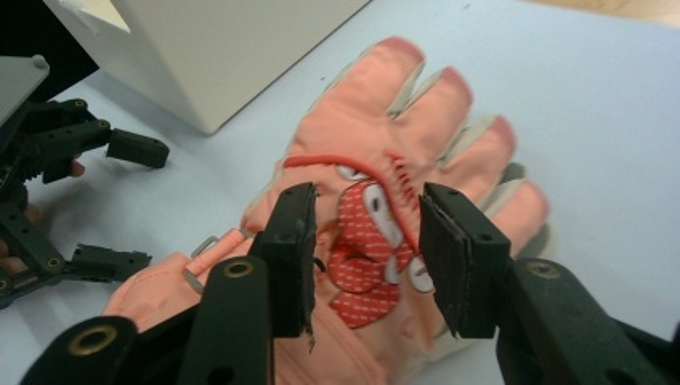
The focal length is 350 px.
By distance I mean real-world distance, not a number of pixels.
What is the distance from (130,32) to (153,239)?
0.141m

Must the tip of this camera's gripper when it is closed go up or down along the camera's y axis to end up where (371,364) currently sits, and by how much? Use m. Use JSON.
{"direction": "down", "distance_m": 0.061}

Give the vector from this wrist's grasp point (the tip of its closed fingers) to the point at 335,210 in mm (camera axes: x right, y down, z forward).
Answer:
(-10, 1, 28)

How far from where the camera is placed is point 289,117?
287 millimetres

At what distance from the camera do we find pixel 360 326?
13.7 cm

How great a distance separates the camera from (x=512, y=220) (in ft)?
0.539

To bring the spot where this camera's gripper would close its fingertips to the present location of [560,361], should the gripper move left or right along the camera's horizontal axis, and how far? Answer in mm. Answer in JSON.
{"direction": "right", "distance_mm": 23}

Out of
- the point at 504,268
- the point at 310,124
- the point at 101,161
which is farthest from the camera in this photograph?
the point at 101,161

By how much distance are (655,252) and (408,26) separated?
10.31 inches

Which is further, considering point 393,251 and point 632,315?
point 632,315

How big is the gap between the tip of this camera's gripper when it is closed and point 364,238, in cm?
2.5

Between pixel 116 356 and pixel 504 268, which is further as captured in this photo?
pixel 504 268

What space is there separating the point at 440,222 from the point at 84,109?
0.888 feet

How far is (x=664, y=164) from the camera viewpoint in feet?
0.689

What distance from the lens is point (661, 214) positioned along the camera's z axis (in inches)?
7.64

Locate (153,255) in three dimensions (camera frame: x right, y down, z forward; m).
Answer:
(-0.126, 0.043, 0.234)

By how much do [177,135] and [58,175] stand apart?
89 mm

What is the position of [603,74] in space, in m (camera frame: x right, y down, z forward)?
(0.197, -0.088, 0.258)

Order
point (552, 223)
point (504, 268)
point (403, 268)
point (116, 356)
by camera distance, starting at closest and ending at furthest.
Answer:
point (116, 356) < point (504, 268) < point (403, 268) < point (552, 223)

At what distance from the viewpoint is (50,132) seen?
22.8cm

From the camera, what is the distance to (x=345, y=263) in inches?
5.42

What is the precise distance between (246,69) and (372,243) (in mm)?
213

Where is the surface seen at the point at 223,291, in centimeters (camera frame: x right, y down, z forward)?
(-2.1, 1.8, 6.3)

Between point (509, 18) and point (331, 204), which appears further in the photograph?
point (509, 18)

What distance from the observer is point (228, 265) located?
0.232 ft

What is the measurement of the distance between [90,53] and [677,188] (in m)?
0.492

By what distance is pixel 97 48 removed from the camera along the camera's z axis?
320 millimetres
